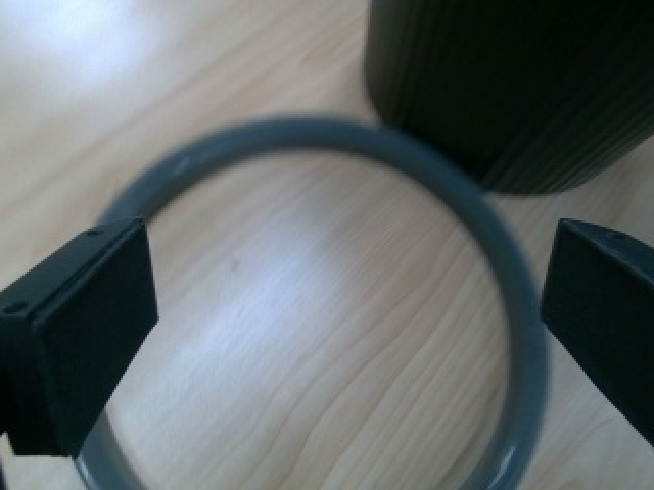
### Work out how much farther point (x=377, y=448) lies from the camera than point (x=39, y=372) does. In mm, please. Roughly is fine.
164 mm

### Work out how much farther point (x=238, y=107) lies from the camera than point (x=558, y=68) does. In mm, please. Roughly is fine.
114 mm

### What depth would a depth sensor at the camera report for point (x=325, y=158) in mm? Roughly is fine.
292 mm

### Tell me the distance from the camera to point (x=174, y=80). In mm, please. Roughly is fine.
311 mm

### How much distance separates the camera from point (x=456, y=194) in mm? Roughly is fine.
279 mm

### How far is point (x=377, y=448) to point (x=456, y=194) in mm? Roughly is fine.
155 mm

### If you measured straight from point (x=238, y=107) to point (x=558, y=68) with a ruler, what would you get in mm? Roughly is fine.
198 mm

